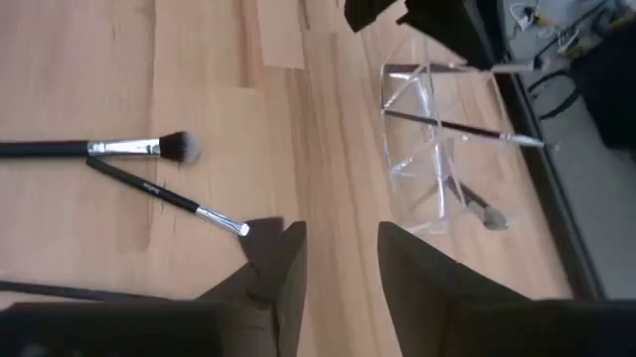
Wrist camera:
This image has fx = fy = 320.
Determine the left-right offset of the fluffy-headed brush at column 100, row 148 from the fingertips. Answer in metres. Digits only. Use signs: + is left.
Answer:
+0.160
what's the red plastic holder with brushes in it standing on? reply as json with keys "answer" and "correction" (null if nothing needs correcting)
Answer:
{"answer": "a wooden surface", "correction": "the holder is clear, not red"}
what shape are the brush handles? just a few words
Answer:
long, thin and straight
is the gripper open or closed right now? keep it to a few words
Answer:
it's open
